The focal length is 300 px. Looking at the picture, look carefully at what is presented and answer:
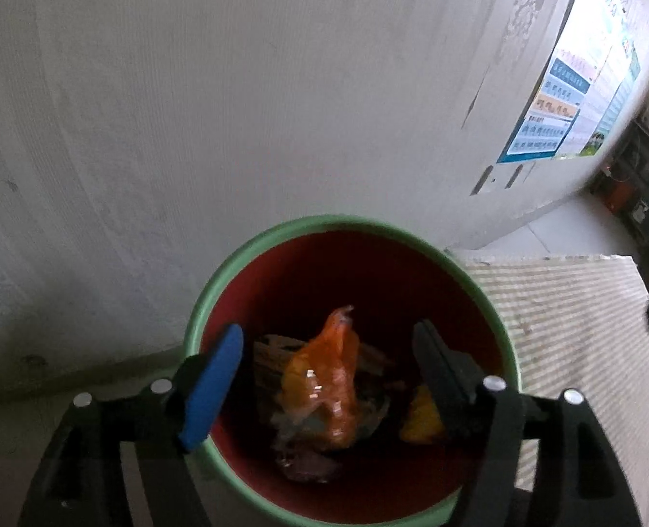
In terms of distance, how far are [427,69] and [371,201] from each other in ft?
0.746

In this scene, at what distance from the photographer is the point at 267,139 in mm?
291

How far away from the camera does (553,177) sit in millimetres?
863

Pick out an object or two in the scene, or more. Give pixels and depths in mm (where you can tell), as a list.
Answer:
- wall (187, 90): 207 mm
- orange wrapper (327, 380)
- bin (216, 284): 206 mm

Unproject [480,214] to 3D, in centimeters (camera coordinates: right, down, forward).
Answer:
(43.5, -13.3, 74.3)

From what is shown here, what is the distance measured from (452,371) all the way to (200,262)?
0.384 m

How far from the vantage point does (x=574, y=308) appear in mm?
274

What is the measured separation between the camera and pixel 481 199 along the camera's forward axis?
0.670 meters

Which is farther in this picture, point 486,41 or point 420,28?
point 486,41

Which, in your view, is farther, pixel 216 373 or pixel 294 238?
pixel 294 238

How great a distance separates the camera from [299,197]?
1.267ft

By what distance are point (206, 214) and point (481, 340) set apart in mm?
321

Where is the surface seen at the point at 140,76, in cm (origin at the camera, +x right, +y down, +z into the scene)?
(-15.3, -15.1, 17.3)

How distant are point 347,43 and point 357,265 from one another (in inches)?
8.67

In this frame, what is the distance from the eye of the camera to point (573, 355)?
236mm

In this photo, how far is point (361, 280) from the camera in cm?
28.9

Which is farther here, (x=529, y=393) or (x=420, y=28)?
(x=420, y=28)

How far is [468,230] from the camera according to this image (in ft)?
2.599
